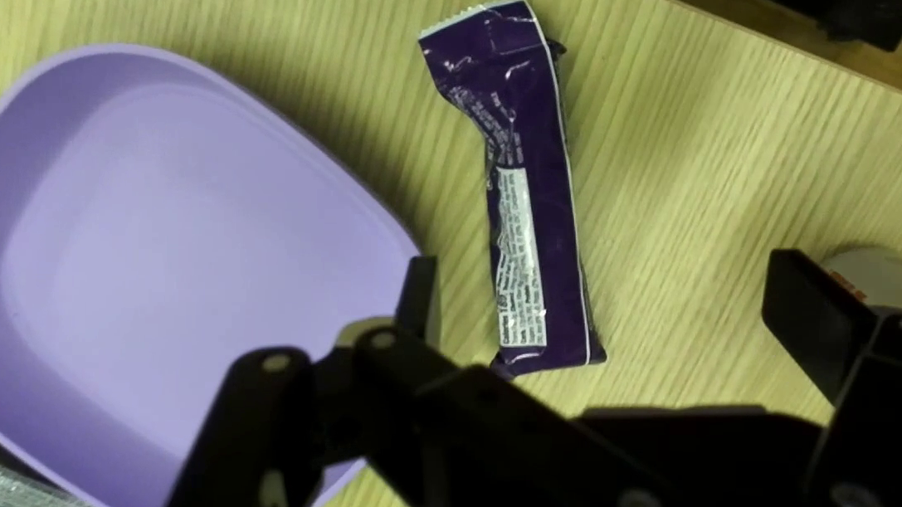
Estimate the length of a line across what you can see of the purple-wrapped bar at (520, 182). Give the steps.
True span ≈ 13.8 cm
Endpoints: (480, 6), (562, 367)
Apparent span = √((562 − 480)² + (367 − 6)²) = 370 px
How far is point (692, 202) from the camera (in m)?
0.236
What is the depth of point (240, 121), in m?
0.234
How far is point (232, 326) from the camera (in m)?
0.259
